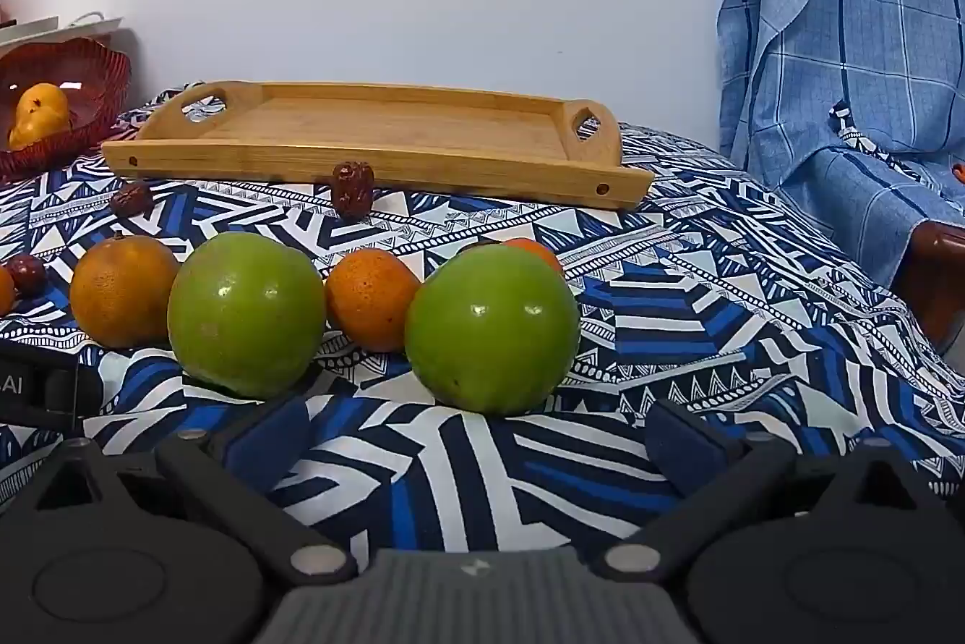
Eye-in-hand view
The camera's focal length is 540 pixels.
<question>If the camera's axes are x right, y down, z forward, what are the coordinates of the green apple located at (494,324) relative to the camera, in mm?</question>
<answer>(4, 14, 158)</answer>
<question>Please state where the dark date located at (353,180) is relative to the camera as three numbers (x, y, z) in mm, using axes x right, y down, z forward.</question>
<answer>(-67, -51, 280)</answer>
